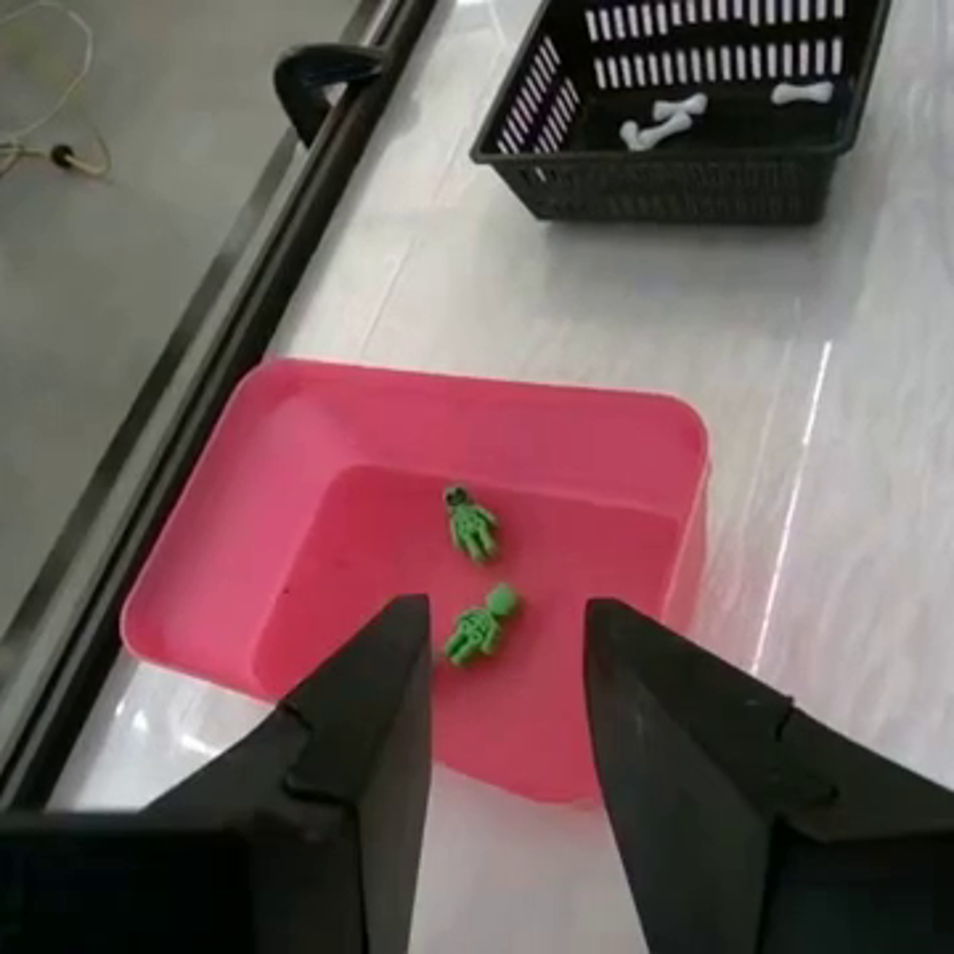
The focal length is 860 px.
If I'm looking through this camera, how far away is the pink bin at (263,573)? In cm, please. Number only.
=> 35.9
Must the end effector translate rightward to align with the pink bin at (263,573)? (Y/N)
=> N
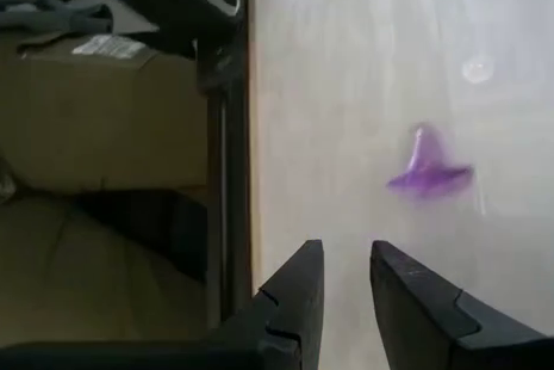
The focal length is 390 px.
If I'm looking through this camera, how far away is the purple trinket at (429,174)? In cm, please. Number only.
=> 12.2
Must the end effector translate rightward to align with the purple trinket at (429,174)? (Y/N)
=> Y
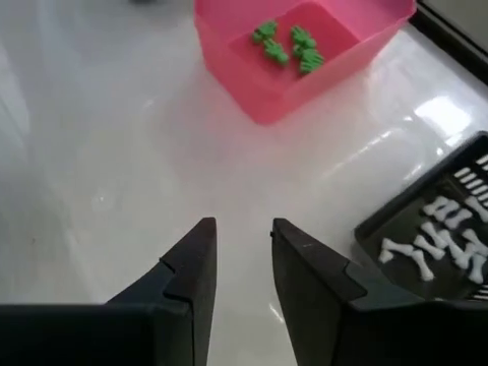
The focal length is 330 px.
If I'm looking through this camera, how far away is the pink bin at (242,70)? In cm, please. Number only.
=> 28.5
Must the end effector translate rightward to align with the black slotted bin at (466,275)? (Y/N)
=> Y
